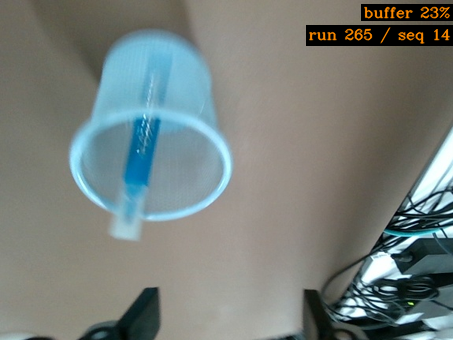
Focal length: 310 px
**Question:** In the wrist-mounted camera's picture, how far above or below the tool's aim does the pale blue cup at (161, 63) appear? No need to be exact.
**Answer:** 132 millimeters up

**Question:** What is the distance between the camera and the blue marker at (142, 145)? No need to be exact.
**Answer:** 187 millimeters

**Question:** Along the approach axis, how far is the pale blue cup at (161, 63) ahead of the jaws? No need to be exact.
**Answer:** 33 millimeters

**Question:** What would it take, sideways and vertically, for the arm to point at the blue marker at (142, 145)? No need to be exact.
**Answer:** 58 millimeters to the left; 84 millimeters up

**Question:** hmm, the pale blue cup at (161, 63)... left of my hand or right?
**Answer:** left

